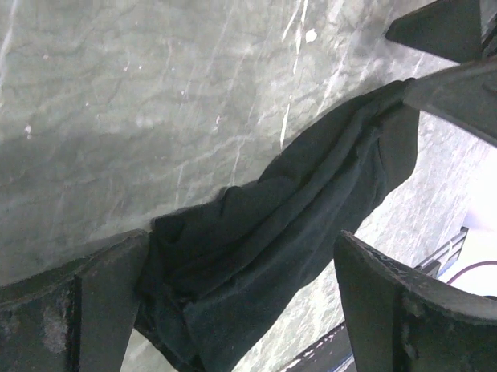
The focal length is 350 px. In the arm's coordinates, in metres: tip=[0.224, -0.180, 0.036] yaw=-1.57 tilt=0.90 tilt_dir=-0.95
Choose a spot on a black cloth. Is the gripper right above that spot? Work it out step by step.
Black cloth: at (239, 248)
Going straight down, the gripper lands at: (205, 218)
Offset right in the image: about 0.014 m
Offset up in the image: about -0.019 m
Image right, in the arm's axes = (cos(yaw), sin(yaw)) = (cos(-1.57), sin(-1.57)) = (0.001, -1.000)
Image up, in the arm's axes = (-sin(yaw), cos(yaw)) = (1.000, 0.001)
Move = offset right * image right + offset up * image up = 0.014 * (0.001, -1.000) + (-0.019) * (1.000, 0.001) = (-0.019, -0.014) m
Target = tip + move = (0.224, -0.180) + (-0.019, -0.014) = (0.205, -0.194) m
Distance to move = sqrt((-0.019)^2 + (-0.014)^2) = 0.024 m
Lined up (within 0.02 m)? 0.024 >= 0.02, so no
